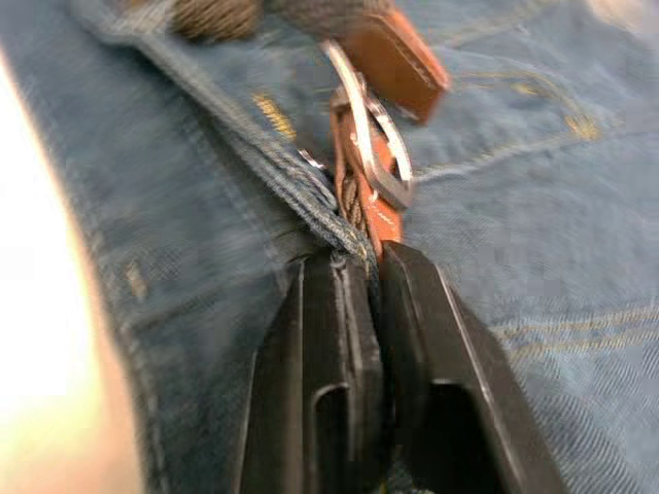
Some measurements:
| farther from camera (point (185, 173) vs point (432, 174)) | point (432, 174) |
| farther from camera (point (54, 406) vs point (609, 49)) | point (609, 49) |
| sensor-to-point (15, 275) distance | 3.6 inches |
| point (160, 182) distance from lens | 4.3 inches |
